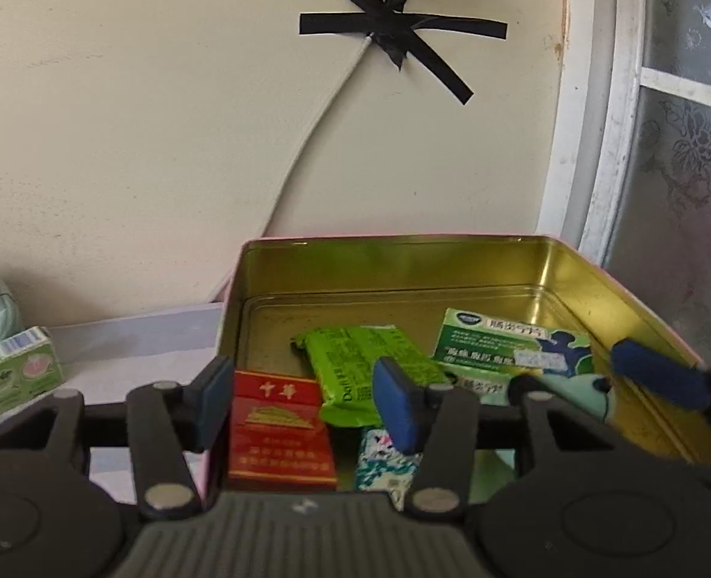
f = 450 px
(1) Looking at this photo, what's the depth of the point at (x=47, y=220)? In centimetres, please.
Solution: Approx. 31.0 cm
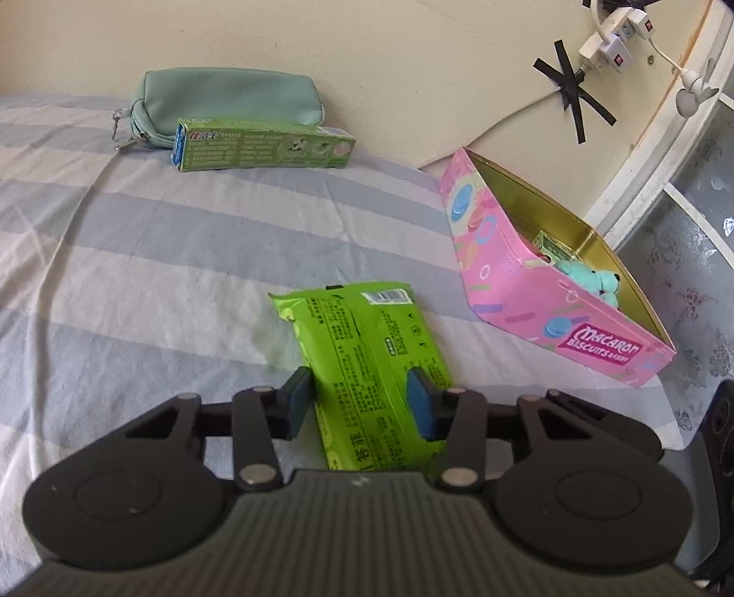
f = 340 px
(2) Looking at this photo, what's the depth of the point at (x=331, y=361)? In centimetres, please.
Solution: Approx. 15.9 cm
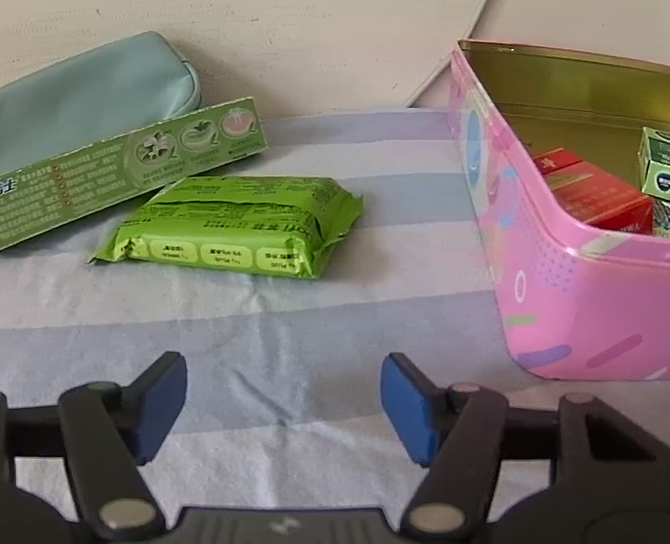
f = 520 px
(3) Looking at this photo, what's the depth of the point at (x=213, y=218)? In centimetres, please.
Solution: Approx. 24.6 cm
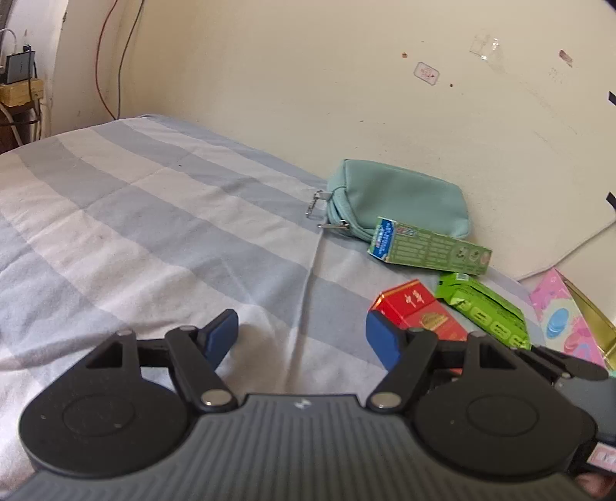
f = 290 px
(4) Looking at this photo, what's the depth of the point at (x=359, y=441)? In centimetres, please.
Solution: Approx. 4.6 cm
